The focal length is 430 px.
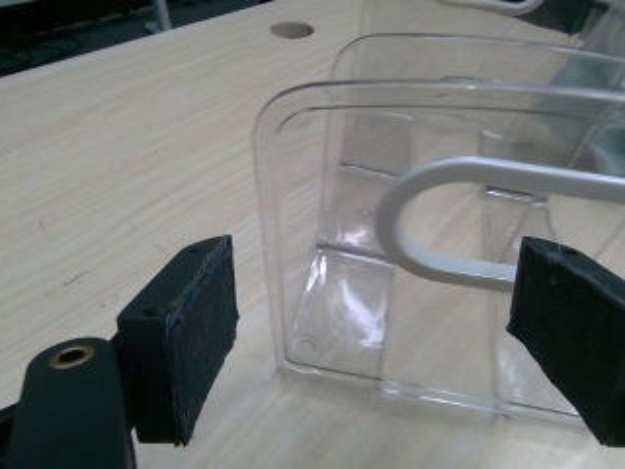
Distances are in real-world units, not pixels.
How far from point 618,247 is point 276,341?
21.9 cm

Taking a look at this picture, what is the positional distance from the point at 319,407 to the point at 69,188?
21.8 centimetres

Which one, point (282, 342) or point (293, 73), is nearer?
point (282, 342)

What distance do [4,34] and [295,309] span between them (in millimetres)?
2346

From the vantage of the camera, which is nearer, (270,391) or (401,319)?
(270,391)

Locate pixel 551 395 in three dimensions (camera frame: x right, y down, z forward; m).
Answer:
(0.112, 0.075, 0.190)

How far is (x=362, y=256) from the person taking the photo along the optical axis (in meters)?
0.25

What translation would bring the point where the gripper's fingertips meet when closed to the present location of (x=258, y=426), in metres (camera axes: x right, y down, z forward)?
(-0.039, 0.074, 0.069)

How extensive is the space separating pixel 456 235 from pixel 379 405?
0.396 feet

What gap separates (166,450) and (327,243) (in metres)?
0.13

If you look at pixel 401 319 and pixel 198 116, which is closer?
pixel 401 319

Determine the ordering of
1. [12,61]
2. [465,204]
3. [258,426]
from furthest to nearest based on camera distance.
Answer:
[12,61] → [465,204] → [258,426]

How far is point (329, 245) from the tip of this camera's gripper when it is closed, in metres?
0.14

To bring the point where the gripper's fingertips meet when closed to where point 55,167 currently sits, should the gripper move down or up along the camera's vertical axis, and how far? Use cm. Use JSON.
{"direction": "up", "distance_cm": 5.4}

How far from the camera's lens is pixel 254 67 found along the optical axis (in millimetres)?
412

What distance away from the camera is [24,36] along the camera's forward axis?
197.6 cm

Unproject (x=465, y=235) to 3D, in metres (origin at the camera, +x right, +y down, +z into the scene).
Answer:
(0.096, 0.001, 0.260)

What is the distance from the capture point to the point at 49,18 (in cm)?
203.1

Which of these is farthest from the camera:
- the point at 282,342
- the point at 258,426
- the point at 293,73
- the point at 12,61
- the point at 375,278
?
the point at 12,61

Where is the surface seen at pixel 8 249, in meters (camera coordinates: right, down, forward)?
(-0.171, 0.008, 0.249)

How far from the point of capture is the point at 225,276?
94 millimetres

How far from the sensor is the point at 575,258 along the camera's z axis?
82 millimetres

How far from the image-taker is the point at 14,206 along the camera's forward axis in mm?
274

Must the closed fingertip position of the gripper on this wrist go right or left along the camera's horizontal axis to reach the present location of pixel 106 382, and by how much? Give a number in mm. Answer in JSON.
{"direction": "left", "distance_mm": 45}

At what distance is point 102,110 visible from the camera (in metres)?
0.35

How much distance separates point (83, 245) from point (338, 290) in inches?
5.90

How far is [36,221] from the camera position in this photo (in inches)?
10.40
